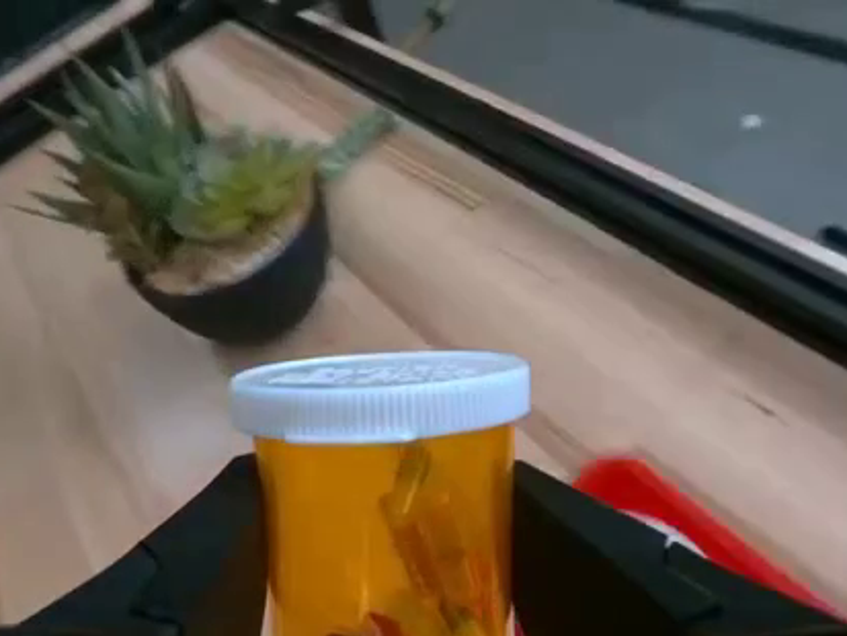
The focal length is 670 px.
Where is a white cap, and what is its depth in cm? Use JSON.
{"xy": [366, 399], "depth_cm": 8.1}
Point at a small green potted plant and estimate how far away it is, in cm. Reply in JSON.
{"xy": [197, 197], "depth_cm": 29.0}
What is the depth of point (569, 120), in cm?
166.0
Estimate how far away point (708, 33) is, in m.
1.678
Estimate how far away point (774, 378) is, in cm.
23.6
